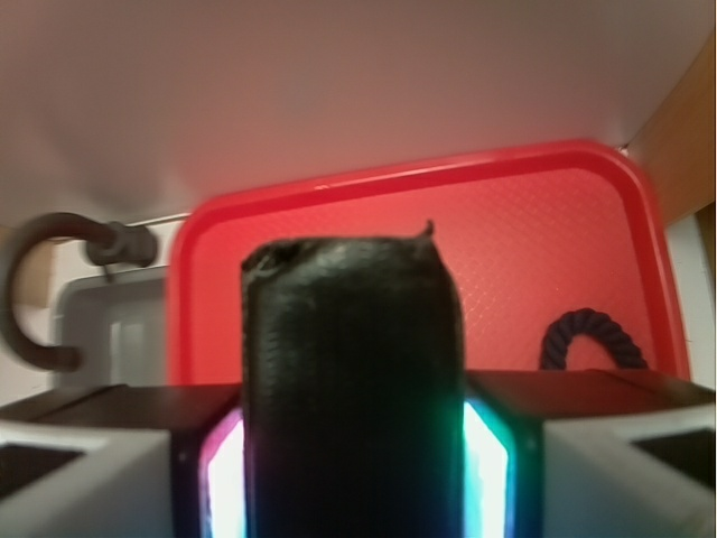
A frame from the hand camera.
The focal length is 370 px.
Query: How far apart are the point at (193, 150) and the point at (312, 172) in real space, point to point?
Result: around 98 millimetres
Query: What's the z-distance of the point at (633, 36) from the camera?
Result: around 192 millimetres
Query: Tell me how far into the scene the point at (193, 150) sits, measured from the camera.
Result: around 285 millimetres
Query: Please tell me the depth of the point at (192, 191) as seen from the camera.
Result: around 340 millimetres
